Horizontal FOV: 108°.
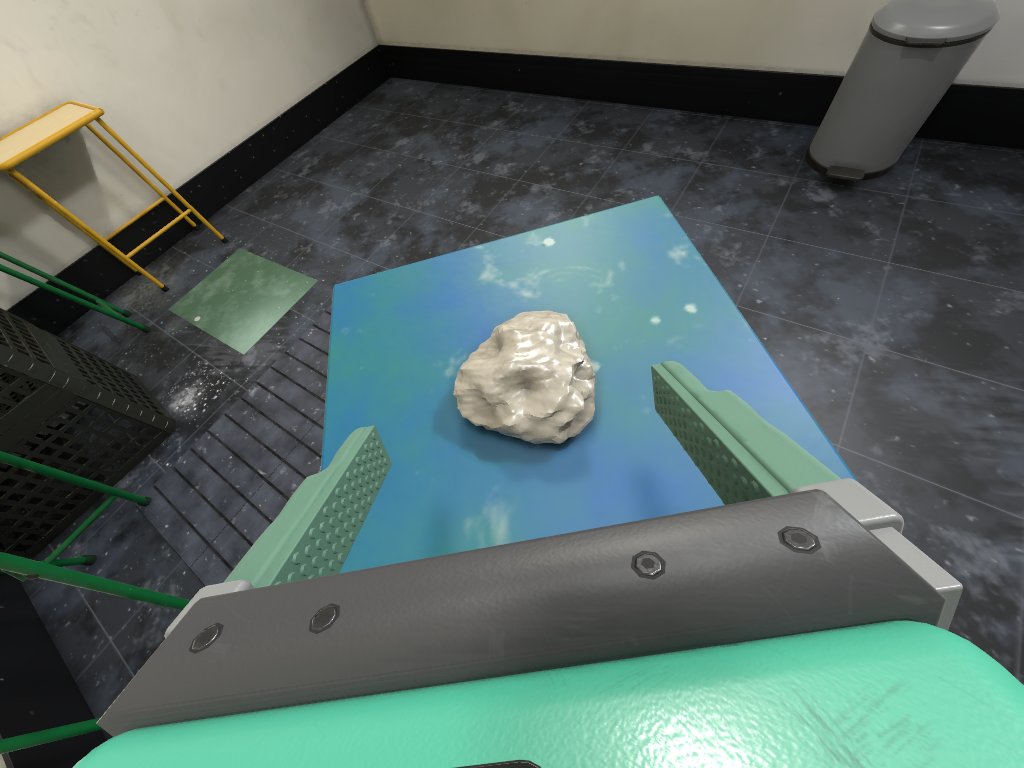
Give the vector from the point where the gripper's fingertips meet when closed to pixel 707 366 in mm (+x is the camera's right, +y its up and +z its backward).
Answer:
(136, 26, -110)

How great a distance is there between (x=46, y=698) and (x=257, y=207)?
173.9 cm

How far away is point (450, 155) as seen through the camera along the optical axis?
166.3 centimetres

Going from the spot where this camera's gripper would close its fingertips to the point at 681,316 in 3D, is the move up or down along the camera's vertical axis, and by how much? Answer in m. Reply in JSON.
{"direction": "up", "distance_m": 0.065}

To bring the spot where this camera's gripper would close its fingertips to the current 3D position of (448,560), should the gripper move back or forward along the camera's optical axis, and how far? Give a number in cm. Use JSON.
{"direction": "back", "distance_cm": 8.8}

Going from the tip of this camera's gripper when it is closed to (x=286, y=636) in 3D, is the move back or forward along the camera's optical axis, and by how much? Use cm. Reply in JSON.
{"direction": "back", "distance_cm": 9.4}

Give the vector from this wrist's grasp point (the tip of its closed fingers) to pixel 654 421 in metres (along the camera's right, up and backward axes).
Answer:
(0.094, -0.011, -0.097)

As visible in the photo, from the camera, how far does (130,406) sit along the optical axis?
1038 mm

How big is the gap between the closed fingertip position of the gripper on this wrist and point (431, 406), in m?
0.144

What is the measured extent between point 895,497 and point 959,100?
4.224 ft

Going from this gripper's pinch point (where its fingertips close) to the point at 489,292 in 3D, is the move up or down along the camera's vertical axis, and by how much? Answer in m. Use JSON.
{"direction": "up", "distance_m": 0.094}

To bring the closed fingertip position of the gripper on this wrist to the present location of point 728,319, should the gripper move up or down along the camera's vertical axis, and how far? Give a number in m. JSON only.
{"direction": "up", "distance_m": 0.061}

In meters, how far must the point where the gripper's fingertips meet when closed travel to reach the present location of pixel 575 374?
0.110

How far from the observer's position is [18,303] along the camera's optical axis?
136.8cm

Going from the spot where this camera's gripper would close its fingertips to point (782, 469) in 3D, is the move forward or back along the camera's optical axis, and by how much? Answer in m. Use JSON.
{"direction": "back", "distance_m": 0.072}

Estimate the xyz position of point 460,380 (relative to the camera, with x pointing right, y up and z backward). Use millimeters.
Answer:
(-35, 2, -255)

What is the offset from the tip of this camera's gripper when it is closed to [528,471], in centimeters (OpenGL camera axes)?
(1.0, -4.4, -9.4)

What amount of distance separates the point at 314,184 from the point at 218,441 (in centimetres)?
125.9

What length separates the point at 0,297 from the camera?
4.377 ft

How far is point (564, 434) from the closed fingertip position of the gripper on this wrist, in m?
0.094
